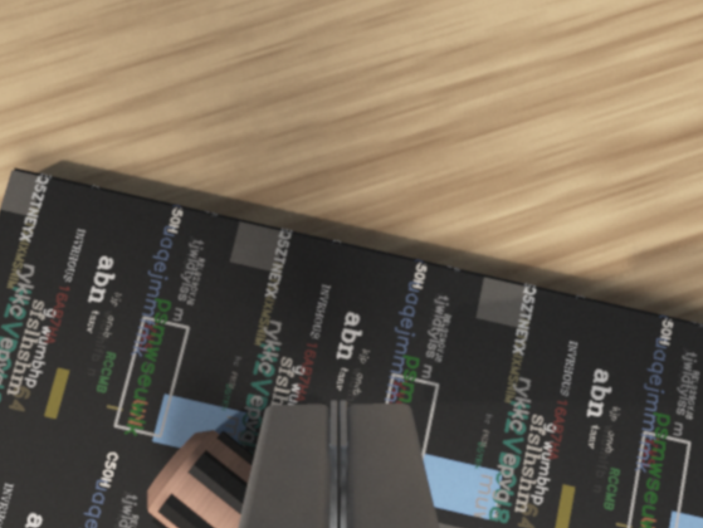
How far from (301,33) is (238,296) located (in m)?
0.083

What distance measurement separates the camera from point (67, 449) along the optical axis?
15.3 centimetres

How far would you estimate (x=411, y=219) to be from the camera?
0.554 feet

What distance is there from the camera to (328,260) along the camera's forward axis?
0.158 meters

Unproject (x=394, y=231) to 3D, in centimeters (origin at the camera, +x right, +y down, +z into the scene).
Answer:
(1.3, -0.9, 16.9)

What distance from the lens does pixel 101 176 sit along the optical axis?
169 millimetres

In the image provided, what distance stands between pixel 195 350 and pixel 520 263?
95 mm

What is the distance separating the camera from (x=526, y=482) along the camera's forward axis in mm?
153

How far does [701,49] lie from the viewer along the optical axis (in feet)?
0.573

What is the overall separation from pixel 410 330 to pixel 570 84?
0.295 feet

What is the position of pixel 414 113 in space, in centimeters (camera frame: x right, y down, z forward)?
(1.9, -4.5, 17.2)

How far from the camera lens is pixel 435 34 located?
174mm

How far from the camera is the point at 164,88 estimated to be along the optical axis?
0.563ft

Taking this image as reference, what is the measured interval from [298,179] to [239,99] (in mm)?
30

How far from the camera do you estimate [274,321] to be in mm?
156

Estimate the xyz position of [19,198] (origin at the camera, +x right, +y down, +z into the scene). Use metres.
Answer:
(-0.092, -0.018, 0.159)

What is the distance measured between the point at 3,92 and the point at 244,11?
0.076 meters
